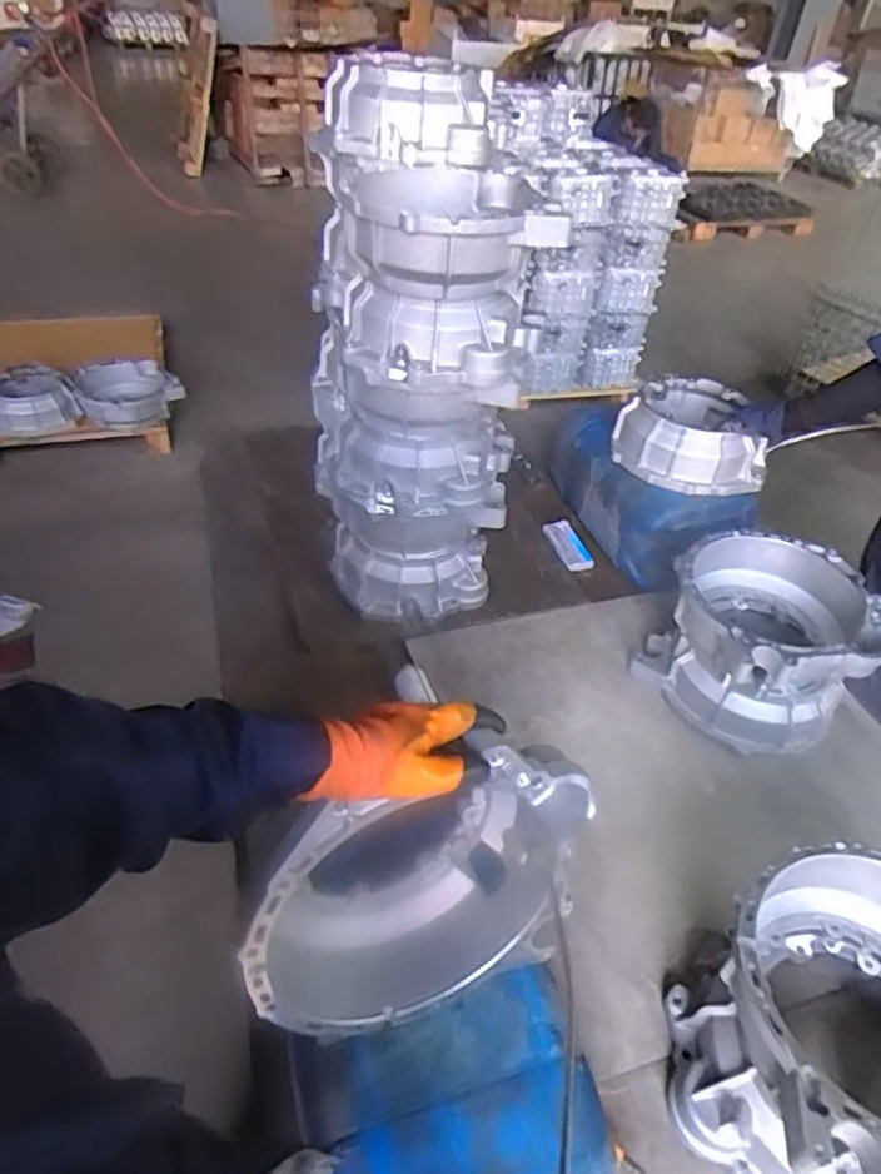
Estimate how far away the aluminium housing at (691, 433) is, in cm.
157.6
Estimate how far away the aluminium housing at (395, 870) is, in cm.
68.3
